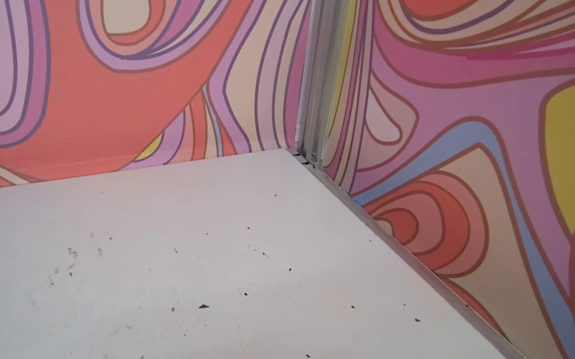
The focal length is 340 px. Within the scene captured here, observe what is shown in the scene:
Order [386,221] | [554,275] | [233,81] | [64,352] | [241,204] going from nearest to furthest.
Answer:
[64,352] < [554,275] < [241,204] < [386,221] < [233,81]

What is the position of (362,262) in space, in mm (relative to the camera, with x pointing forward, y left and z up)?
(326, -67, -74)

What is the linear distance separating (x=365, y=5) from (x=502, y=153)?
236 mm

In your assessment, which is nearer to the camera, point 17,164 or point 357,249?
point 357,249

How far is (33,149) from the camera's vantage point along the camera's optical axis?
1.325 ft

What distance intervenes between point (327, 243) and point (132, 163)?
0.305 meters

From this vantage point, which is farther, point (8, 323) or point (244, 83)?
point (244, 83)

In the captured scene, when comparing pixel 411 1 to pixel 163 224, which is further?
pixel 411 1

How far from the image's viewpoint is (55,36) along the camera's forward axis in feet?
1.239

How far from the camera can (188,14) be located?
43.8 centimetres

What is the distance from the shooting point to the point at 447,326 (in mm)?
273

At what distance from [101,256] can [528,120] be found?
37.2 centimetres

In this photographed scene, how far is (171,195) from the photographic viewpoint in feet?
1.284

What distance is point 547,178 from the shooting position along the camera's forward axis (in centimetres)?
29.6

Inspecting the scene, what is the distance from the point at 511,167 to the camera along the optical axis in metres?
0.320

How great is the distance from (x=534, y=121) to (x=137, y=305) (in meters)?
0.335

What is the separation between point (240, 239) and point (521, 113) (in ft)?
0.816

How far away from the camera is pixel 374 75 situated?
45.6cm

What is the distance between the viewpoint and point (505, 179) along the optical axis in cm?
32.3

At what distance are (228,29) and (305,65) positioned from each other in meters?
0.125

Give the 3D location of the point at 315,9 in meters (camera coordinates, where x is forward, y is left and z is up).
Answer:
(0.500, -0.029, 0.210)

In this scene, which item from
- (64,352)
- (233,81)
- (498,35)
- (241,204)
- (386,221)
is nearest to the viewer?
(64,352)

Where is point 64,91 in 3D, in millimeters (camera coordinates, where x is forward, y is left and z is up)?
(399, 285, 106)
